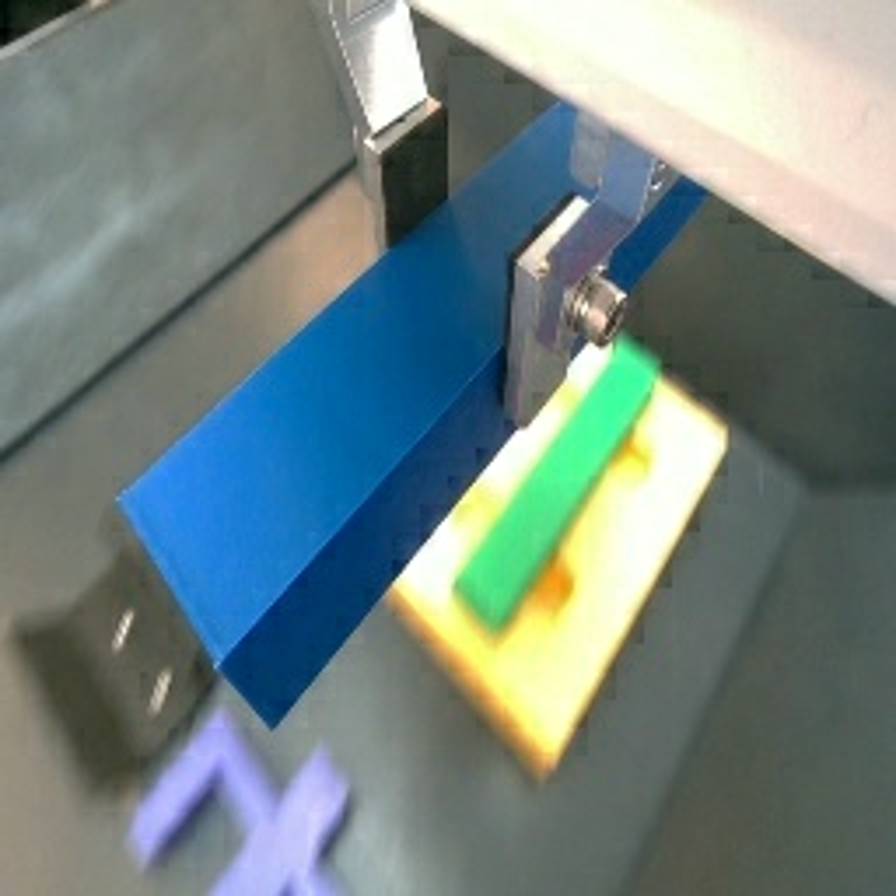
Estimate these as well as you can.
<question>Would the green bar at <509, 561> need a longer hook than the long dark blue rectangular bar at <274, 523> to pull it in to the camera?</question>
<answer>yes</answer>
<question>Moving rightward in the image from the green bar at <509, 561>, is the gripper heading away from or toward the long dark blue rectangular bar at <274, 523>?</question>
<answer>away from</answer>
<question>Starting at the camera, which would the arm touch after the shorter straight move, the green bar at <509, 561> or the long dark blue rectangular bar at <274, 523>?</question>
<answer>the long dark blue rectangular bar</answer>
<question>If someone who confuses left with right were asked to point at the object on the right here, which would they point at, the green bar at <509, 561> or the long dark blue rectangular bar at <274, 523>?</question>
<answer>the long dark blue rectangular bar</answer>
